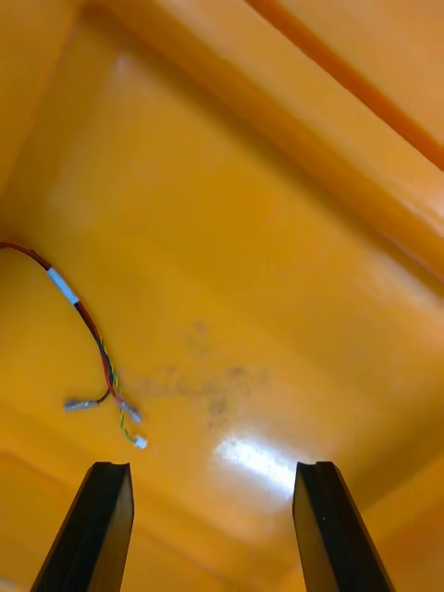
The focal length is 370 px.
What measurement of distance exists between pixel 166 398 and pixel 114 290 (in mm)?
75

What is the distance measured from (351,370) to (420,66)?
0.511 feet

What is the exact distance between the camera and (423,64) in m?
0.103

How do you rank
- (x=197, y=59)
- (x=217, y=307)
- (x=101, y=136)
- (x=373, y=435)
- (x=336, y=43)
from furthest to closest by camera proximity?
(x=373, y=435), (x=217, y=307), (x=101, y=136), (x=197, y=59), (x=336, y=43)

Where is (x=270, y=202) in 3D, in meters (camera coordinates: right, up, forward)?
(0.028, 0.047, 0.183)

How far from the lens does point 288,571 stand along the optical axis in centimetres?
27.4

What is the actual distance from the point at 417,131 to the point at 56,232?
6.76 inches

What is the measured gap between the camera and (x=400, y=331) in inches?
7.92

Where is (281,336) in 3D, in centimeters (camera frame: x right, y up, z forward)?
(3.8, -2.3, 20.7)

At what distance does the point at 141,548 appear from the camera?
0.268 meters

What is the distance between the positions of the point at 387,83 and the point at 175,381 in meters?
0.180

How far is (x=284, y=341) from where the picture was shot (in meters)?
0.209

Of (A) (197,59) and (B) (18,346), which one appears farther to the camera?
(B) (18,346)

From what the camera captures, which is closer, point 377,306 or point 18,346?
point 377,306

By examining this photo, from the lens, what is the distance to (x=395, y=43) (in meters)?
0.101

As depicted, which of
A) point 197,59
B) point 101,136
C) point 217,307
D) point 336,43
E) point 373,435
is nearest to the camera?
point 336,43

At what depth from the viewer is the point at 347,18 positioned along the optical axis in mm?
100

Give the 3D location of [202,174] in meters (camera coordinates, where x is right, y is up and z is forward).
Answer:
(-0.006, 0.060, 0.181)

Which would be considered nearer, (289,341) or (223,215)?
(223,215)

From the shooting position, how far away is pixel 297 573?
10.69 inches

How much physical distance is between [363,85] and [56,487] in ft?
0.962

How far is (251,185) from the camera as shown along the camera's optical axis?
0.181m
